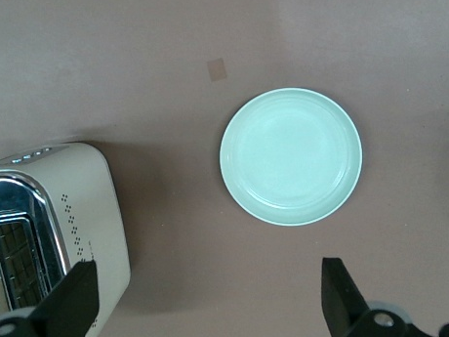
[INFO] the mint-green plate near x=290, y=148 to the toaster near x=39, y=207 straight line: 32.7 cm
